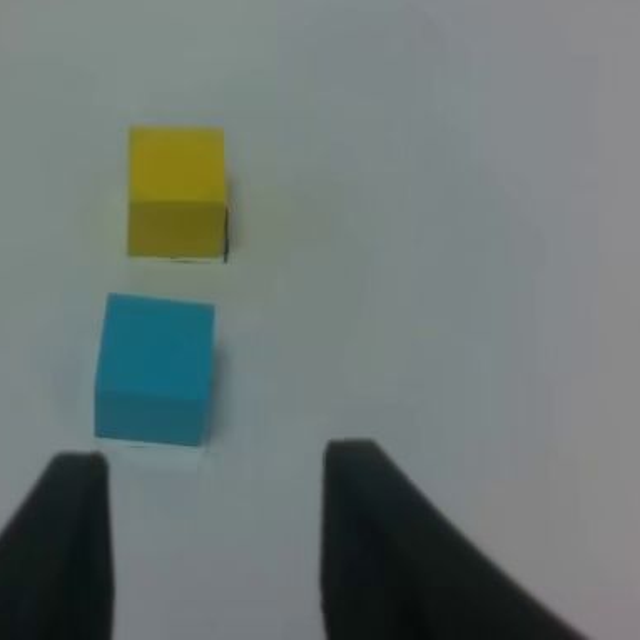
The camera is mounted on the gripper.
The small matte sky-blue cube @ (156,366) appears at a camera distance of 14.4 in.
